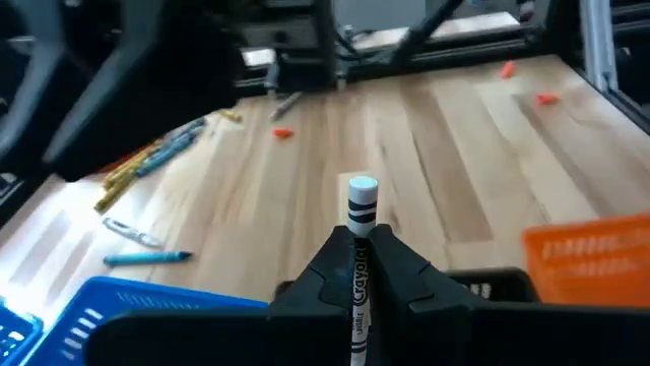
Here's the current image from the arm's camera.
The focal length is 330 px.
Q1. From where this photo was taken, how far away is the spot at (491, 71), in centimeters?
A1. 46.2cm.

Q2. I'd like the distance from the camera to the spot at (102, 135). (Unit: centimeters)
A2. 12.2cm.

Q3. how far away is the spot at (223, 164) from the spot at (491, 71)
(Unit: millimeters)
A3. 388mm.

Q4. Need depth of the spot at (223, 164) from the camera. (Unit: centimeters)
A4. 41.3cm.

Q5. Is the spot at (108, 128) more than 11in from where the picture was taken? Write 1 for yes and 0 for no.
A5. 0

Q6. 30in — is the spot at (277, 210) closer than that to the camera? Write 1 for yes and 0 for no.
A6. 1

